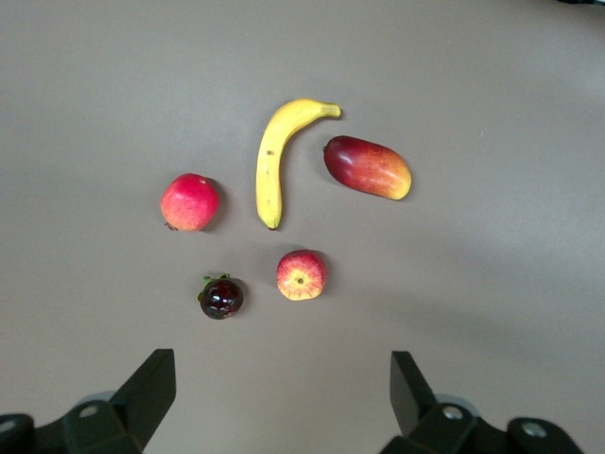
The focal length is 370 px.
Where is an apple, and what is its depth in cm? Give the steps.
Position in the image: (301, 269)
Edges: (277, 275), (326, 275)
Size in pixels = 326 − 277 = 49 px
Real size ≈ 6.5 cm
Depth = focal length × real size / size in pixels = 370 × 6.5 / 49 = 49.1 cm
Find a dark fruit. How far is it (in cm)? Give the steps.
Position in the image: (221, 297)
Edges: (198, 299), (242, 294)
Size in pixels = √((242 − 198)² + (299 − 294)²) = 44 px
Real size ≈ 6.2 cm
Depth = focal length × real size / size in pixels = 370 × 6.2 / 44 = 52.1 cm
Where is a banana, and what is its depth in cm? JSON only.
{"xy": [297, 113], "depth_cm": 48.4}
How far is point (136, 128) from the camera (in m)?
0.543
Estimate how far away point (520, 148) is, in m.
0.487
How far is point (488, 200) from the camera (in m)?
0.501
